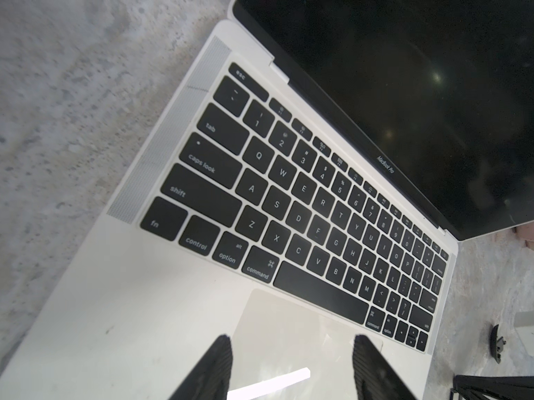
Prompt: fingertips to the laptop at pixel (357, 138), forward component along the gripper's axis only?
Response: Around 12.5 centimetres.

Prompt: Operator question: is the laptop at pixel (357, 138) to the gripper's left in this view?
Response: No.

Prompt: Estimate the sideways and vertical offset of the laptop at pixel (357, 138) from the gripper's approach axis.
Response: 5.0 centimetres right, then 5.4 centimetres up.

